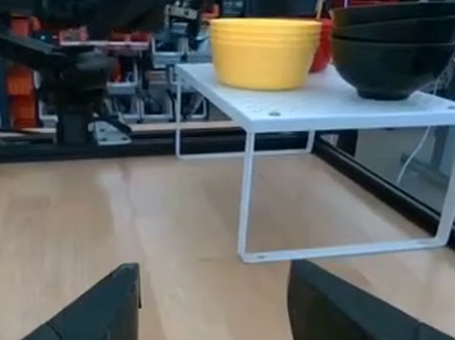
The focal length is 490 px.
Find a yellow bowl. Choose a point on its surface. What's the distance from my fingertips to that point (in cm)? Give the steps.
Where the fingertips would meet: at (210, 278), depth ≈ 10.9 cm
Yellow bowl: at (261, 67), depth ≈ 48.6 cm
Ahead = object depth − fingertip depth = 48.6 − 10.9 = 37.7 cm
Right of the fingertips ≈ 8.8 cm
Down from the fingertips ≈ -14.8 cm
Distance = √(ahead² + right² + down²) = √(37.7² + 8.8² + (-14.8)²) = 41.4 cm
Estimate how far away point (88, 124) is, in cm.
71.5
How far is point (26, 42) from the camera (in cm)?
70.6
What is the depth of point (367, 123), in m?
0.413
